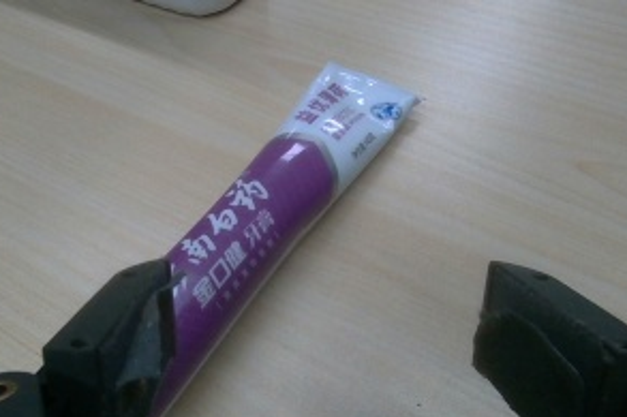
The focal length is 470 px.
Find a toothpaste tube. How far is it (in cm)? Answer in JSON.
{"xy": [349, 114], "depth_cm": 18.1}
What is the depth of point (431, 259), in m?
0.166
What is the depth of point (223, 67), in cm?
23.1
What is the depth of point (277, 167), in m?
0.154
